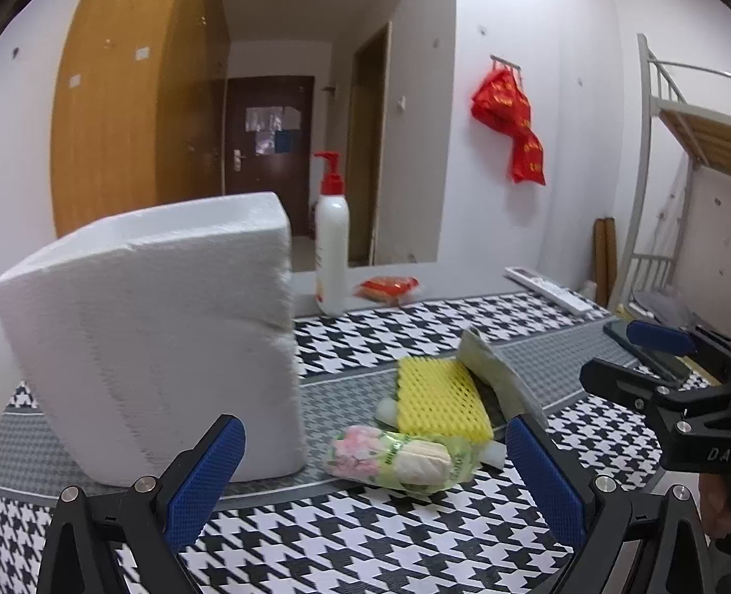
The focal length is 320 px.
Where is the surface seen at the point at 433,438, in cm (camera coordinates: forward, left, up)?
(17.9, -4.2, -8.7)

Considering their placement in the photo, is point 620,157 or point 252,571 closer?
point 252,571

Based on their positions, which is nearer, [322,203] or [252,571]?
[252,571]

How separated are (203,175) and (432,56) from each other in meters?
1.828

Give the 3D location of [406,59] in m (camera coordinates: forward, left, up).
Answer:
(1.485, -0.229, 1.423)

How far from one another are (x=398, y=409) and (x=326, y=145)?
144.44 inches

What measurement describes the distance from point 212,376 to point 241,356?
1.9 cm

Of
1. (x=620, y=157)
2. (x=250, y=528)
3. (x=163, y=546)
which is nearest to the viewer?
(x=163, y=546)

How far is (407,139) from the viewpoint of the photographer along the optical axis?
1622 mm

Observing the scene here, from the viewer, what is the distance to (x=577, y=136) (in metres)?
1.457

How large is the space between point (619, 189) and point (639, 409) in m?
2.601

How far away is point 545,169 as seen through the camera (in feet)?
4.846

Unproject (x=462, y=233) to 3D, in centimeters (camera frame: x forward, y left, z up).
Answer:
(147.9, -47.2, 31.7)

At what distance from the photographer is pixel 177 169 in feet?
4.466

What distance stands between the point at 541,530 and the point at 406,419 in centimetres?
12.4

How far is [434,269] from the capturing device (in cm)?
58.0

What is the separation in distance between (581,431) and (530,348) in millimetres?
137

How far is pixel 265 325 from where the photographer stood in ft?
0.449

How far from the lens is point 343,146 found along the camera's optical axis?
2737 millimetres

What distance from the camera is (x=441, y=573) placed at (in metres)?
0.121

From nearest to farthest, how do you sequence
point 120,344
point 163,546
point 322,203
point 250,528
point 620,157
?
point 163,546
point 120,344
point 250,528
point 322,203
point 620,157

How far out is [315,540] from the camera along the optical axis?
0.462 feet

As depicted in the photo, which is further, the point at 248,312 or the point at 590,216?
the point at 590,216
